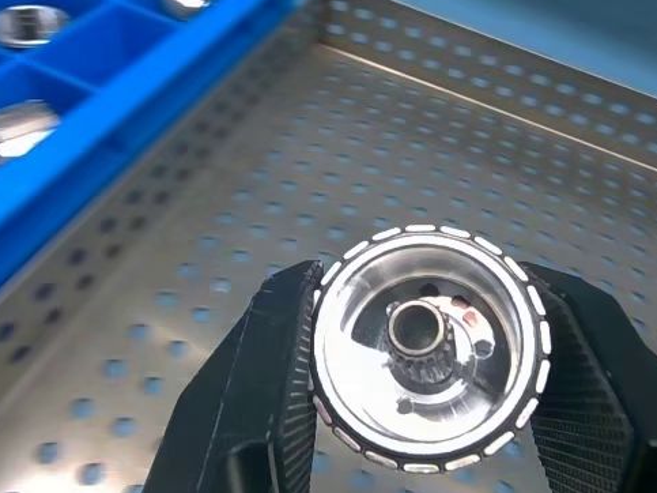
Prompt: The perforated silver steel tray at x=580, y=192 and the shiny flanged metal roller at x=426, y=347: which one is nearer to the camera? Reply in plain English.
Response: the shiny flanged metal roller

Prompt: Does the point at x=407, y=239 or the point at x=136, y=350 sit farther from the camera? Reply in plain English.
Response: That's the point at x=136, y=350.

Prompt: In terms of distance from the camera, does the point at x=425, y=251 exceed the point at x=170, y=365? Reply YES or NO.
Response: NO

Prompt: Camera distance of the point at x=229, y=369? Reply in plain English.
Response: About 7 centimeters from the camera.

Prompt: If you stretched a string from the shiny flanged metal roller at x=426, y=347 straight to the point at x=229, y=369, how long would it be? Reply in plain English.
Response: Around 3 centimeters, point to point.

Prompt: In this photo, does the point at x=298, y=240 lie less than 30 centimeters from the point the shot was taken from? Reply YES or NO.
Response: YES

